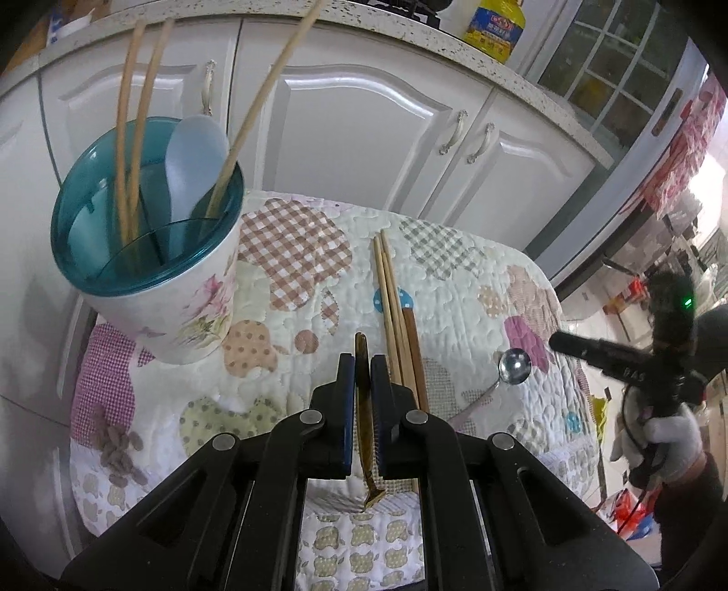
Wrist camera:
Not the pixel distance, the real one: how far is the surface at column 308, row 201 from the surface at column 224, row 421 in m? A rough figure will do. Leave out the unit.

0.25

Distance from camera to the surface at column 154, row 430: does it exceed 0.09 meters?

Yes.

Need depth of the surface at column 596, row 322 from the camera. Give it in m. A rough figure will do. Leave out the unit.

1.43

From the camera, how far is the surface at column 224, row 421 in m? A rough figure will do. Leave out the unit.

0.17

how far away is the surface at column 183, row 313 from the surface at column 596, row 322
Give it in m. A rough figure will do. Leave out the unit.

2.17

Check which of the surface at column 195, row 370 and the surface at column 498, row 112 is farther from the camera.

surface at column 498, row 112

